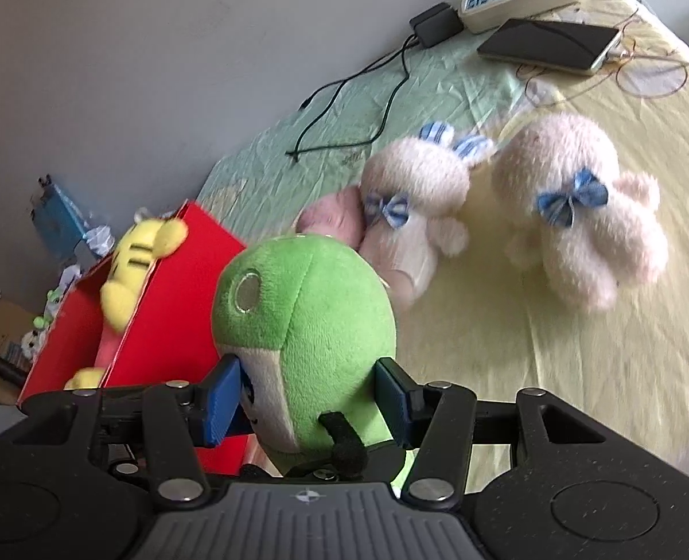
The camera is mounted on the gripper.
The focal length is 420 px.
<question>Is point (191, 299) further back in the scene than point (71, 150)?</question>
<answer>No.</answer>
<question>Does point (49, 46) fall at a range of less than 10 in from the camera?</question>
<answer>No.</answer>
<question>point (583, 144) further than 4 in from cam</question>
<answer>Yes.</answer>
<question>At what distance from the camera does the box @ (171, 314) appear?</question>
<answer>About 11.6 in from the camera.</answer>
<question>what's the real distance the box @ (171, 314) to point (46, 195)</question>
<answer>I'd say 37.5 in.</answer>
